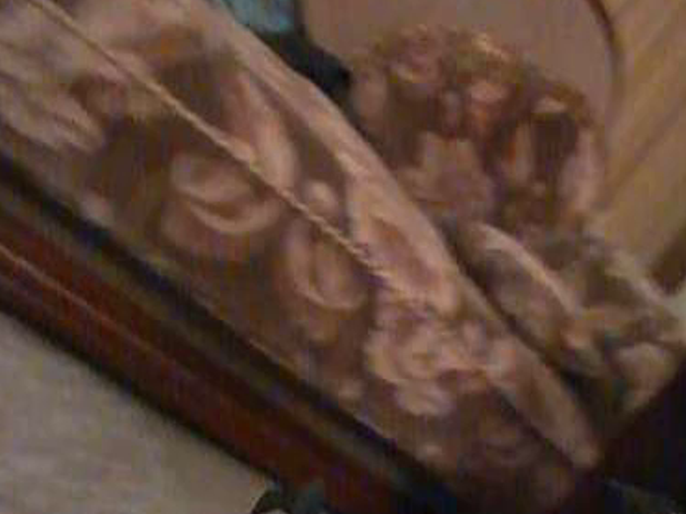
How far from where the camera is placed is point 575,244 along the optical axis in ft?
5.62

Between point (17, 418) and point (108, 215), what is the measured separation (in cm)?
28.4

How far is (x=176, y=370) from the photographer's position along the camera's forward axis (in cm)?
98.9

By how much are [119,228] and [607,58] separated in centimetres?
173.3

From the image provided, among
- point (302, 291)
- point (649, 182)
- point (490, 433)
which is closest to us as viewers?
point (302, 291)

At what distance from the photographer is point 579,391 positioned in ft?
4.24

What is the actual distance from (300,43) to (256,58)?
0.39m

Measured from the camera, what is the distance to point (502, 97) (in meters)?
1.58

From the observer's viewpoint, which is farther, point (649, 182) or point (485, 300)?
point (649, 182)

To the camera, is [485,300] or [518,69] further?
[518,69]

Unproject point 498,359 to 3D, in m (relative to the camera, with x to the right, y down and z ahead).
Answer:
(0.279, 0.138, 1.047)

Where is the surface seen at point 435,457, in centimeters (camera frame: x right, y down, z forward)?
(16.2, 26.2, 102.4)

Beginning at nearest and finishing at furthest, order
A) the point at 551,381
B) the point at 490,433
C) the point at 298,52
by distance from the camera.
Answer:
the point at 490,433 < the point at 551,381 < the point at 298,52

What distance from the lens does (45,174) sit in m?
0.77

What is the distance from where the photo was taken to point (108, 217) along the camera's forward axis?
79.8cm

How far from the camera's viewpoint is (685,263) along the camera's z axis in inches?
119.97

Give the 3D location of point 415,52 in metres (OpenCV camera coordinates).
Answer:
(0.180, -0.374, 1.481)

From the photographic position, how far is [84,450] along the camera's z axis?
93.4cm

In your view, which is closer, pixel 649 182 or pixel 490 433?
pixel 490 433

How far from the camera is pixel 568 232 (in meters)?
1.74

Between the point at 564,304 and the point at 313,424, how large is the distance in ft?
2.04

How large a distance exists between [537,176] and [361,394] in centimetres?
94.8

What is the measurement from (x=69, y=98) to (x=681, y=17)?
264.4 cm
